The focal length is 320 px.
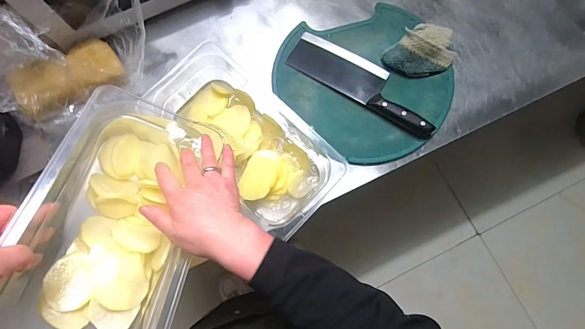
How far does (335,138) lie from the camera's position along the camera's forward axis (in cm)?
59.7

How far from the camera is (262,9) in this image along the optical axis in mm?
650

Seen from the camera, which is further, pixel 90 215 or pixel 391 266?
pixel 391 266

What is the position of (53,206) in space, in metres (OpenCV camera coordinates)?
(-0.267, 0.047, 0.334)

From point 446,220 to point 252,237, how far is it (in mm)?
1255

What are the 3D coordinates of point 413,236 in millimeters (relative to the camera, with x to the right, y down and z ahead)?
(497, 299, 1348)

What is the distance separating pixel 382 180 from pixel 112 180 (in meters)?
1.035

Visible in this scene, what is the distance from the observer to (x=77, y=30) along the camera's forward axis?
0.555 metres

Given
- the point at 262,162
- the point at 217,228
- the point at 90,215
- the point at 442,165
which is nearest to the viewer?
the point at 217,228

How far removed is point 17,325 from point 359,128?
21.82 inches

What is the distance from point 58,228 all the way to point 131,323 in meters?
0.147

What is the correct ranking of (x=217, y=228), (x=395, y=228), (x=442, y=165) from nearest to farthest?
(x=217, y=228) < (x=395, y=228) < (x=442, y=165)

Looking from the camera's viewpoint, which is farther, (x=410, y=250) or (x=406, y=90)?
(x=410, y=250)

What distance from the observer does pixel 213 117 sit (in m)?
0.559

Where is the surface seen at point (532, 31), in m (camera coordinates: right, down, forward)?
(0.470, -0.261, 0.664)

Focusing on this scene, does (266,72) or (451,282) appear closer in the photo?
(266,72)

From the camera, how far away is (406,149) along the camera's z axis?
59.7cm

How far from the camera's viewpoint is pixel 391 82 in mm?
622

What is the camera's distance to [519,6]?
667mm

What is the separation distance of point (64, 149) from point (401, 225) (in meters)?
1.243

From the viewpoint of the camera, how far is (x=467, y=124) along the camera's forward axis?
618 mm

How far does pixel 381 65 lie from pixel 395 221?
0.847 meters

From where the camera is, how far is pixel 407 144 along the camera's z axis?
0.595m
